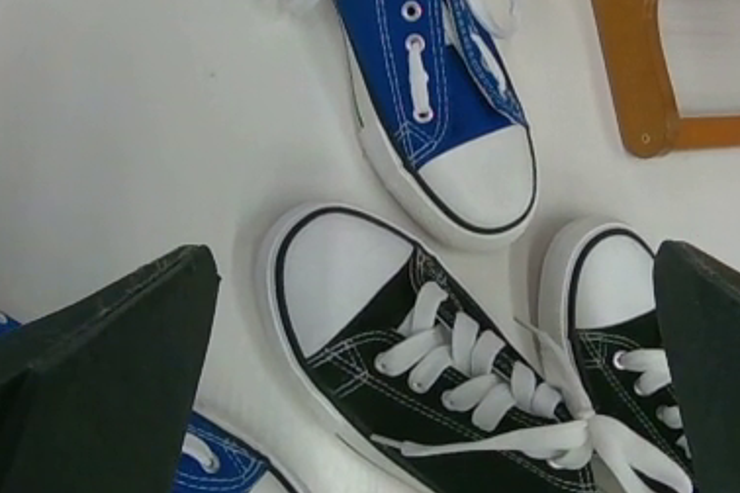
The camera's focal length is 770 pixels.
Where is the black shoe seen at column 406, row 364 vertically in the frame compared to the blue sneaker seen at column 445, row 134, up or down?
down
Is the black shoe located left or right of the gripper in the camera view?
left
